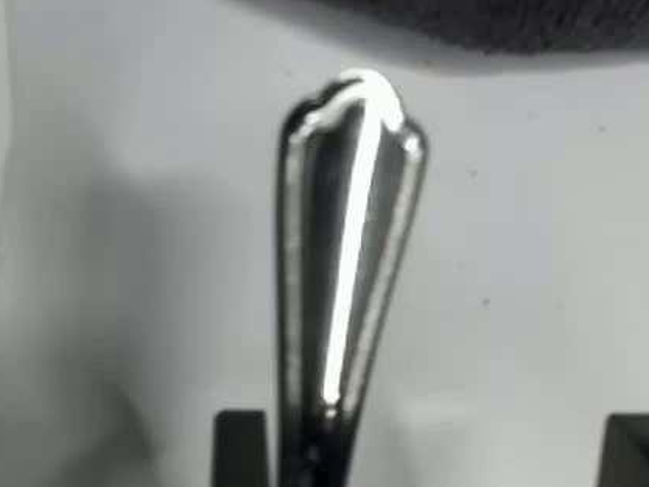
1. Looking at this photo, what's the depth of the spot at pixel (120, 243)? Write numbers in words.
one hundred eighty-six millimetres
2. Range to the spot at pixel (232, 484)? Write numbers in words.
one hundred forty millimetres
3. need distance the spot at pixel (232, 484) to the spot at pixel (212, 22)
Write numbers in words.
eighty-nine millimetres
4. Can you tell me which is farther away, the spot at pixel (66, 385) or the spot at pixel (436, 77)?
the spot at pixel (436, 77)
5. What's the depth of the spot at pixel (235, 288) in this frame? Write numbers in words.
one hundred ninety-three millimetres
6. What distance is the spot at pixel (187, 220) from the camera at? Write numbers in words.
one hundred ninety-one millimetres
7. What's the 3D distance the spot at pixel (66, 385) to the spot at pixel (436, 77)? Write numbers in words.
eighty-seven millimetres
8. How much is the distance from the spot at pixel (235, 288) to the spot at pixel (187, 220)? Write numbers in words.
fourteen millimetres
